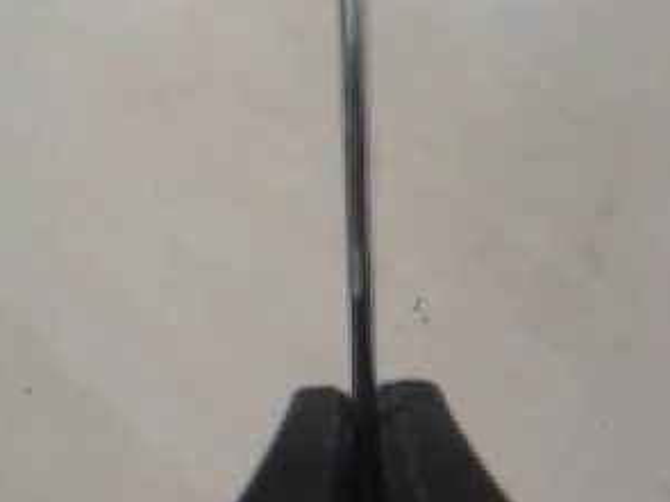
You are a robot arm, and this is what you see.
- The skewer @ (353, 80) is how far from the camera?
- Maybe 7.5 inches.
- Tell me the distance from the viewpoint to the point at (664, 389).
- 6.7 inches.
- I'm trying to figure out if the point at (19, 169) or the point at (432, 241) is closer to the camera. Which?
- The point at (432, 241) is the nearer one.
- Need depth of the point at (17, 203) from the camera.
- 9.1 inches.
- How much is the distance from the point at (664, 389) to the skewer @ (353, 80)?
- Close to 2.8 inches.
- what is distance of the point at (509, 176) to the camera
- 7.0 inches or so.
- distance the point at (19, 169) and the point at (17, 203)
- I get 0.3 inches.
